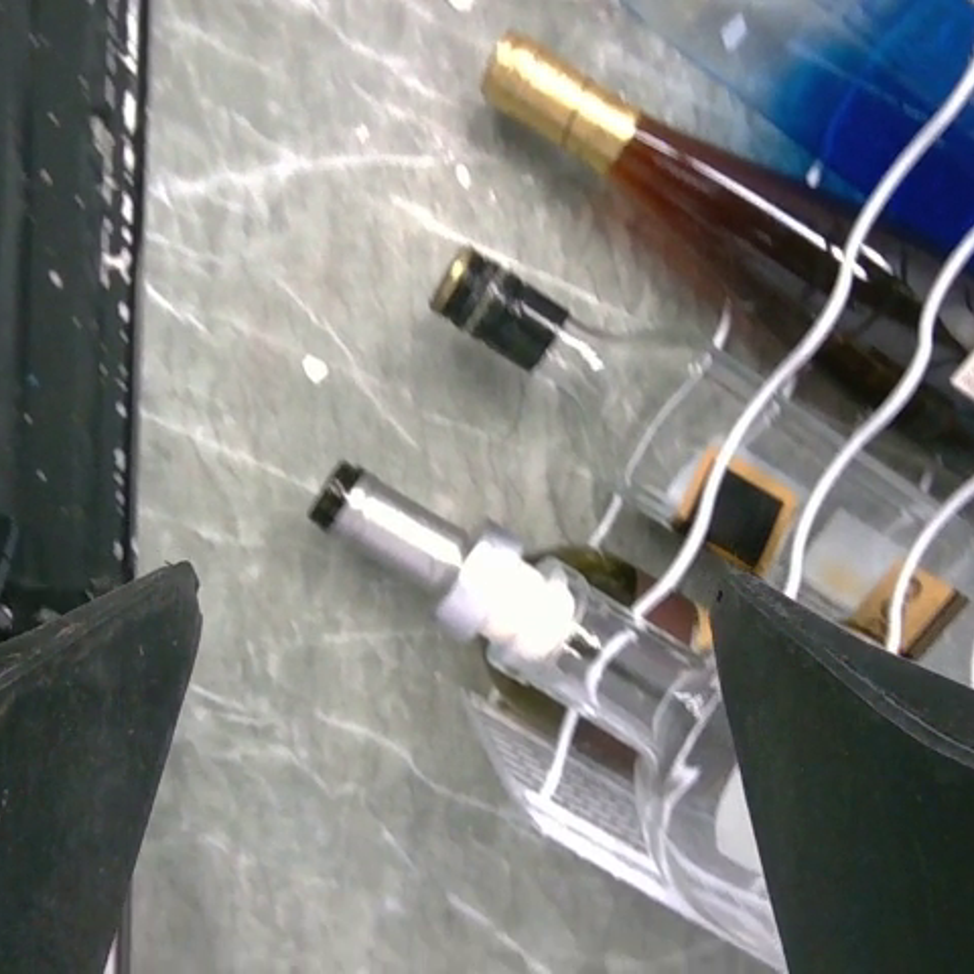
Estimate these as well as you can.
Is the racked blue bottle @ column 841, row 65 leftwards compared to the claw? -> Nope.
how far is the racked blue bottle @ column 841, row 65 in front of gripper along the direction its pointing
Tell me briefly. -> Looks like 27.6cm.
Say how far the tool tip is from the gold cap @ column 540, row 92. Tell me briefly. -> 26.6cm away.
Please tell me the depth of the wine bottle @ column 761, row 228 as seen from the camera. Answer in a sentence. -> I'd say 34.7cm.
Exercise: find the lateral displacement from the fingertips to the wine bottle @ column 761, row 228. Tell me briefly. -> 11.5cm right, approximately.
